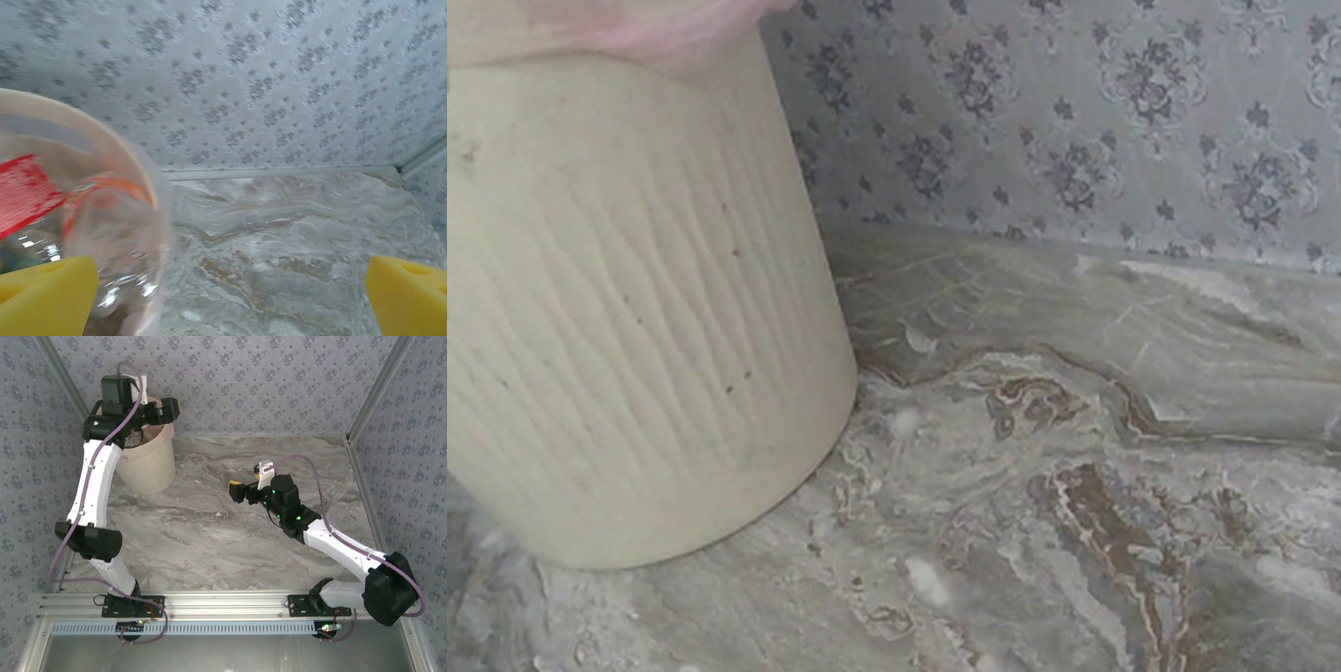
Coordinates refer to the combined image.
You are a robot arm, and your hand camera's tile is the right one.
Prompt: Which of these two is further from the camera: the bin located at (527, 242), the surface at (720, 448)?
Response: the surface at (720, 448)

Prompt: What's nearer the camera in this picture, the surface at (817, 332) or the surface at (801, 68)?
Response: the surface at (817, 332)

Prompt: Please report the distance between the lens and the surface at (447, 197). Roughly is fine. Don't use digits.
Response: thirty-five centimetres

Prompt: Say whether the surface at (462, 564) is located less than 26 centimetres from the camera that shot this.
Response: no

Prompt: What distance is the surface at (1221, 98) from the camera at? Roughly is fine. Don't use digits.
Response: fifty-one centimetres

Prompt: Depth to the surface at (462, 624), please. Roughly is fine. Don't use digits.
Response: forty-eight centimetres

